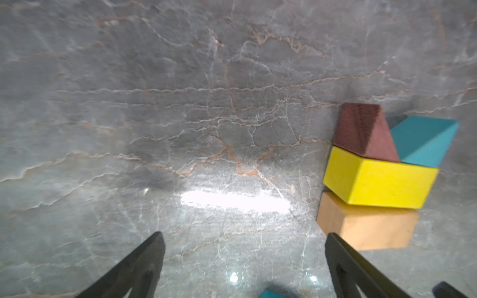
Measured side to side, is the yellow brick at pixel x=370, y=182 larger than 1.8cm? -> Yes
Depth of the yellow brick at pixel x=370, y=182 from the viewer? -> Around 10.3cm
